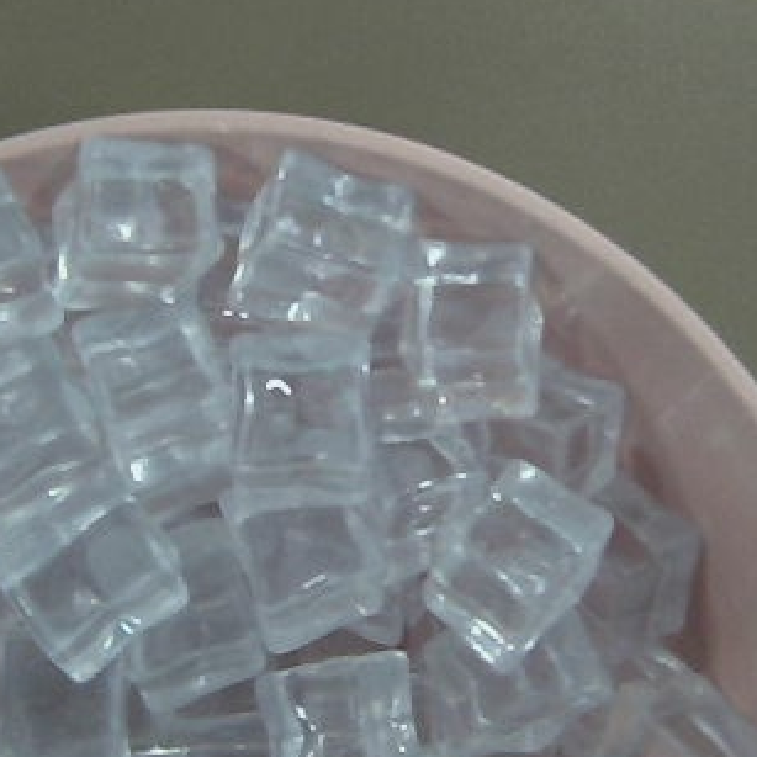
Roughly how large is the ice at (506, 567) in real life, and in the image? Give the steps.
Actual span ~ 3.2 cm
Endpoints: (449, 625), (578, 496)
Apparent span = sqrt((578 - 449)**2 + (625 - 496)**2) = 182 px
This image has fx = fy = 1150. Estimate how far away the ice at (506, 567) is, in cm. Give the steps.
Depth = focal length * actual span / apparent span = 1150 * 3.2 / 182 = 20.2 cm
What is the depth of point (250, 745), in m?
0.207
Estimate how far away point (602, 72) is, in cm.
29.4
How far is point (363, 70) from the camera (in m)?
0.291
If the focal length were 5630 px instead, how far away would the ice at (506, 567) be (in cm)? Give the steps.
Depth = focal length * actual span / apparent span = 5630 * 3.2 / 182 = 99.0 cm
